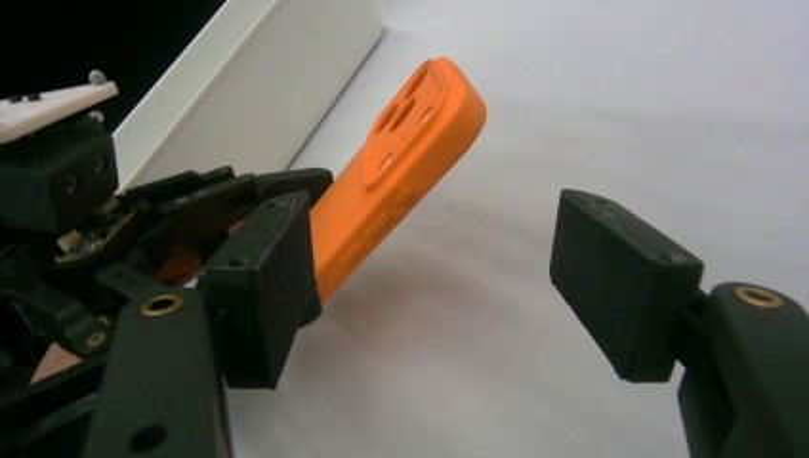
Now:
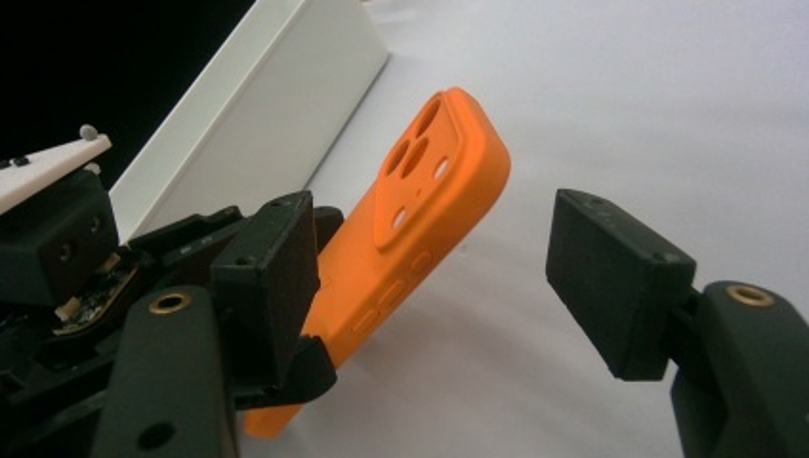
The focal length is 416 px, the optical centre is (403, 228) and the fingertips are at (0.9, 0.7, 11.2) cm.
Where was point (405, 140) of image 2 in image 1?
[395, 103]
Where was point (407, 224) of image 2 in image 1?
[392, 165]
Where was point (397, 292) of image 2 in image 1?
[382, 226]
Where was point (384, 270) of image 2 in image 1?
[370, 205]
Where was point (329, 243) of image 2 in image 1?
[319, 201]
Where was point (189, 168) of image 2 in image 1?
[190, 118]
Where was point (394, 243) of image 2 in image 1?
[380, 182]
